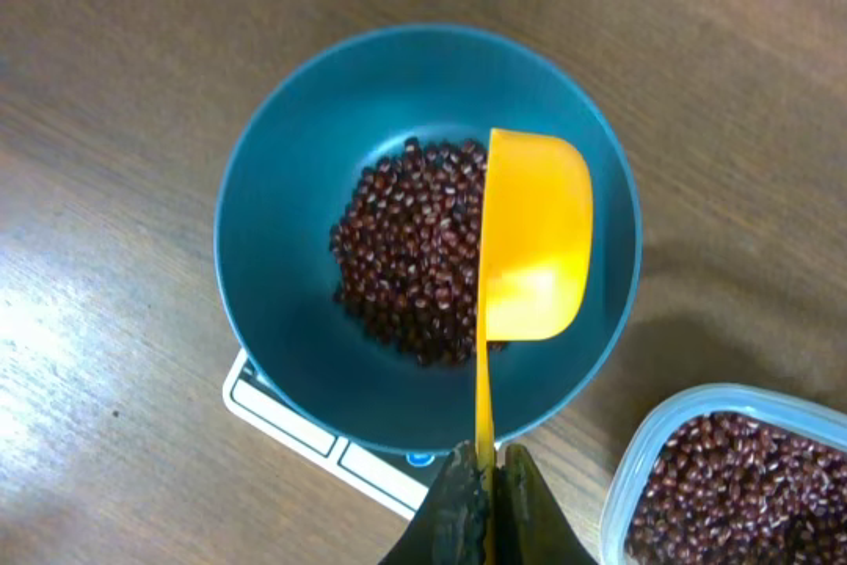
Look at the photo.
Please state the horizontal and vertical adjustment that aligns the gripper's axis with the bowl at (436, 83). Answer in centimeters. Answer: 2.9 centimeters left, then 5.7 centimeters up
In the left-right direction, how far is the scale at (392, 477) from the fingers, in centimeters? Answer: 6.0 centimeters left
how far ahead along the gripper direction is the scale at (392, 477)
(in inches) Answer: 5.6 inches
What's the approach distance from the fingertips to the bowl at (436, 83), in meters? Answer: 0.175 meters
